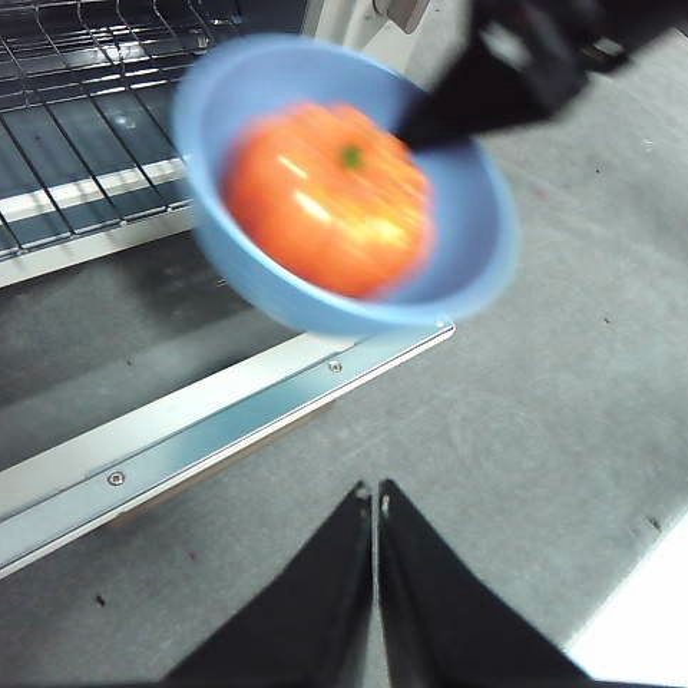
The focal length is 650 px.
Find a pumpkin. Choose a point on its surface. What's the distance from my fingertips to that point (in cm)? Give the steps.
Where the fingertips would meet: at (382, 501), depth ≈ 12.3 cm
Pumpkin: at (330, 194), depth ≈ 24.7 cm
Forward = object depth - fingertip depth = 24.7 - 12.3 = 12.4 cm
Right of the fingertips ≈ -1.9 cm
Down from the fingertips ≈ -8.7 cm
Straight-line distance = sqrt(forward^2 + right^2 + down^2) = sqrt(12.4^2 + (-1.9)^2 + (-8.7)^2) = 15.3 cm
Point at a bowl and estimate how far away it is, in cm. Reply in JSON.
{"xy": [480, 273], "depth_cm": 27.1}
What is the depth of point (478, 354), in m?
0.445
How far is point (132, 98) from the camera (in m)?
0.439
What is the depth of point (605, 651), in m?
0.358
